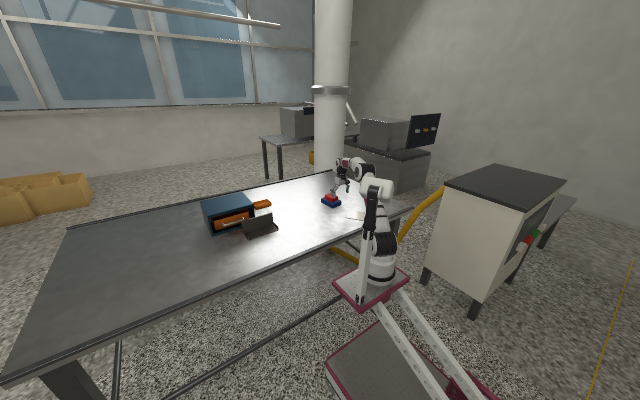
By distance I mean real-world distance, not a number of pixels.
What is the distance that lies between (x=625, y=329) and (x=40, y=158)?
7.788 metres

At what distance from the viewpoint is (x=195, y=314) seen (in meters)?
1.897

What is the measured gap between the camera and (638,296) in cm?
214.0

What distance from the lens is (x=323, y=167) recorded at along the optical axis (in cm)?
276.9

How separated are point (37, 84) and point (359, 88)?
6404 mm

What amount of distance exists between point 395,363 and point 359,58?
6887 millimetres

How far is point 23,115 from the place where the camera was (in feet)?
12.340

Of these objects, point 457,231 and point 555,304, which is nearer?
point 457,231

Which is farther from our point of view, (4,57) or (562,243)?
(4,57)

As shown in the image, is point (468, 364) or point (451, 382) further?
point (468, 364)

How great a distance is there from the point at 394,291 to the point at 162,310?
101.1 cm

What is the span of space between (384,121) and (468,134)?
1.868 metres

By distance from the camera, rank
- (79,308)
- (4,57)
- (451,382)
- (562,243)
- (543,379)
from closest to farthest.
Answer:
(79,308) < (451,382) < (543,379) < (562,243) < (4,57)

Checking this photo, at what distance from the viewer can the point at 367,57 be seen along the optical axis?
238.92 inches

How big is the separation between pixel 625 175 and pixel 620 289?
1945mm

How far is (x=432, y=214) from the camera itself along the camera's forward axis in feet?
11.276

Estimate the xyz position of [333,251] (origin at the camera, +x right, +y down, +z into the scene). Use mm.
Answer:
(149, 567, 2566)

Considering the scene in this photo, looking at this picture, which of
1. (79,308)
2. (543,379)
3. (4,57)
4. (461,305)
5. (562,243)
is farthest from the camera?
(4,57)

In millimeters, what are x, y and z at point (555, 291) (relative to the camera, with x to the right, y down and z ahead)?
(2198, 854, 2176)

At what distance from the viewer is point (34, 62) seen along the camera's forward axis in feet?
11.805

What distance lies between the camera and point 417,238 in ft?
9.487

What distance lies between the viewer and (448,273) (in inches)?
76.50

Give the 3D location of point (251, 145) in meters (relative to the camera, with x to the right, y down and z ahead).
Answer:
(-1.788, -1.422, 6.083)
